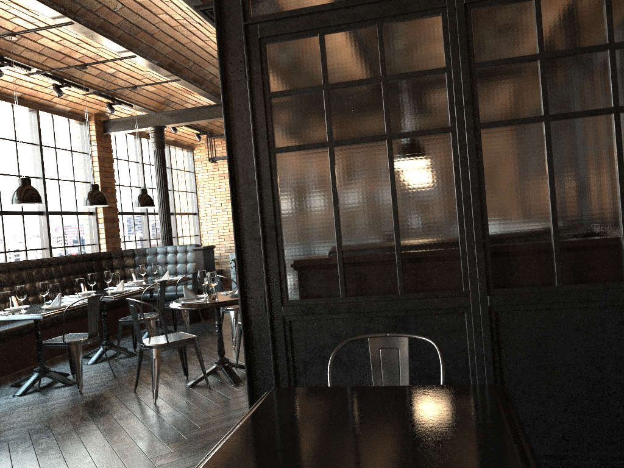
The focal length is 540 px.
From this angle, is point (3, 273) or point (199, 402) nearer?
point (199, 402)

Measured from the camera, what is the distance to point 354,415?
1635 millimetres

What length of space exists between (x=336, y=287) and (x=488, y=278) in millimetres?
784

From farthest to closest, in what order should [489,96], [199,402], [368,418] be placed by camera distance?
[199,402], [489,96], [368,418]

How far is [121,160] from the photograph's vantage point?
10407 millimetres

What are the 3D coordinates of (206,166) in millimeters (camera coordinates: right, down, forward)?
(-2595, -1677, 13342)

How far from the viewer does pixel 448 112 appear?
2747 mm

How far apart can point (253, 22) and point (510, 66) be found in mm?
1359

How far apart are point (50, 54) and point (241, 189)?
4.72 metres

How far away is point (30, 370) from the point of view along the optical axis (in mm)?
6026

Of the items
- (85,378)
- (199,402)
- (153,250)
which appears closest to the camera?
(199,402)

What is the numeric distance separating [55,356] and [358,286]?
519 centimetres

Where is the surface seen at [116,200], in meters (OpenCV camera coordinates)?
(-3.54, -0.61, 9.76)

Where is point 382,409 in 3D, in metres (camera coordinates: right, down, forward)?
(0.22, 0.54, 1.67)

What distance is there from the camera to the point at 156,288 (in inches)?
344

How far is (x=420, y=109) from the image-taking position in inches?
109

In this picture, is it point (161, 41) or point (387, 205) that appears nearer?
point (387, 205)

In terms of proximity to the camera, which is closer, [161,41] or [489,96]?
[489,96]

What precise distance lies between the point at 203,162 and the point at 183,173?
26.0 inches

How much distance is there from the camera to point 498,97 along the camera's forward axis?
2.69m

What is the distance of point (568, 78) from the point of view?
8.59ft

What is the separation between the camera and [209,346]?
6.48m

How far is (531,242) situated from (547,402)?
0.80 m
